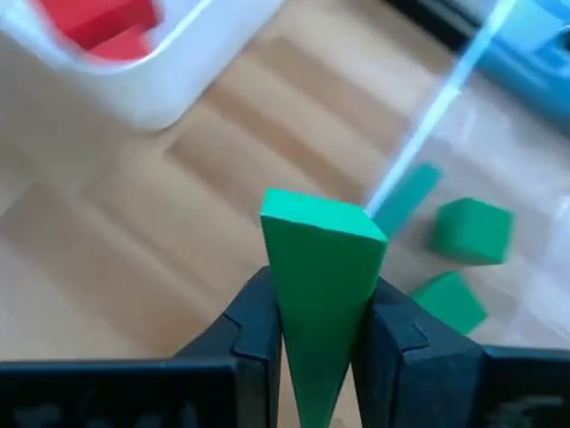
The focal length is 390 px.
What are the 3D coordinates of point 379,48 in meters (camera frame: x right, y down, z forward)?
(0.066, -0.116, 0.271)

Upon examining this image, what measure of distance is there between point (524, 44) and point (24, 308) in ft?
1.09

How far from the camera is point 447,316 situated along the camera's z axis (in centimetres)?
20.5

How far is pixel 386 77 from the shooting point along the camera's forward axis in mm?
267

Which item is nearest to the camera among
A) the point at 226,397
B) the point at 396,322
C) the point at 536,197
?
the point at 226,397

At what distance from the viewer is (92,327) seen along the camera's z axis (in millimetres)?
203

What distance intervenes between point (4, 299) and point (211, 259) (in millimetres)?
111

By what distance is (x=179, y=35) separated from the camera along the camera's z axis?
6.28 inches

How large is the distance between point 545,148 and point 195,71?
24.3cm

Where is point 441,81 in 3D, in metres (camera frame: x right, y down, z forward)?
(0.110, -0.093, 0.274)

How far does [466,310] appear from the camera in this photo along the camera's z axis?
0.21 m

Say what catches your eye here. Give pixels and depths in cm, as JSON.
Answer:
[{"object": "green wedge block", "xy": [320, 255], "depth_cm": 7.6}]

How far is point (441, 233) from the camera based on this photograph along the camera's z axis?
229 millimetres

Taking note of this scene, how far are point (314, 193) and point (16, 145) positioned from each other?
17.8 cm

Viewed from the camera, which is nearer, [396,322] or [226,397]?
[226,397]

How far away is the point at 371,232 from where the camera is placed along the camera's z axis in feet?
0.25

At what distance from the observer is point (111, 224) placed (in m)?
0.22
